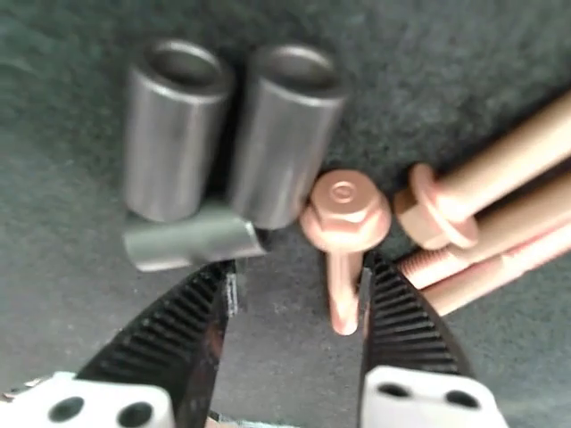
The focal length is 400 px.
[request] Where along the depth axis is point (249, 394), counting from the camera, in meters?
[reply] 0.227
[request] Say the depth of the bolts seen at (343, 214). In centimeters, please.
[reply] 9.0
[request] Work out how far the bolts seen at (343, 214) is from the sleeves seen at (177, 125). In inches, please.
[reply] 1.6
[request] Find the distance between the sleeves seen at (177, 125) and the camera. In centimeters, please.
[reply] 7.2
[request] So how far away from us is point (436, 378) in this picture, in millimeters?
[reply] 82
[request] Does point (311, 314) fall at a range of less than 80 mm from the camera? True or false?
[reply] false
